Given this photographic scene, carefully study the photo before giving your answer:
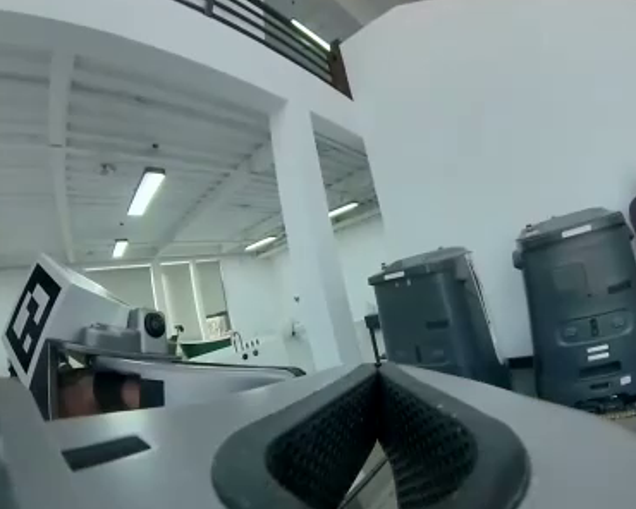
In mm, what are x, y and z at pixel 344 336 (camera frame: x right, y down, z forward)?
(157, 518, 1611)

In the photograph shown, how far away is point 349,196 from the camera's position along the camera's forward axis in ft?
14.239

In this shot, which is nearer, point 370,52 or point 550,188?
point 550,188

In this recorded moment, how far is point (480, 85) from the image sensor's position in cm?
158.4

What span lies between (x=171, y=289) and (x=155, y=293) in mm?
354

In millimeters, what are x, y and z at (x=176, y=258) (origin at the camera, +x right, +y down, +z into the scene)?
(-3352, 127, 6007)

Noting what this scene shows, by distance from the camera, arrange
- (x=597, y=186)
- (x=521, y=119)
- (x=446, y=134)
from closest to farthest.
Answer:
(x=597, y=186), (x=521, y=119), (x=446, y=134)

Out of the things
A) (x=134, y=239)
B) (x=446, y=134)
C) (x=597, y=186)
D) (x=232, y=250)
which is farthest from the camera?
(x=232, y=250)

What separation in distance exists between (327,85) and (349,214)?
3021 millimetres

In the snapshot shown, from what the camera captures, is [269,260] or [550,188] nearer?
[550,188]

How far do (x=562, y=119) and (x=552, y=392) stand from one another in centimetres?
182.8

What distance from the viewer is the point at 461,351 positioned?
3.778ft

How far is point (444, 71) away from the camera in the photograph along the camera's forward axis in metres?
1.782

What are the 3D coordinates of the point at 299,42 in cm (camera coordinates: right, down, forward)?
(-29.0, -220.7, 227.8)

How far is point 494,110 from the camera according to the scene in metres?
1.544

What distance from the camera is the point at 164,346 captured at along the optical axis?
18.2 centimetres

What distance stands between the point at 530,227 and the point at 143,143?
3012mm

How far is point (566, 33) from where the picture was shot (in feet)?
3.292

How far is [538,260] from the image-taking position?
0.913 meters

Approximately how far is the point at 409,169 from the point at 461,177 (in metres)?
0.483

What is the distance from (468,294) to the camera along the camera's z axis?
1200mm

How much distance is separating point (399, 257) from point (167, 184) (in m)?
2.822

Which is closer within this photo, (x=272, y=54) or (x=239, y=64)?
(x=239, y=64)
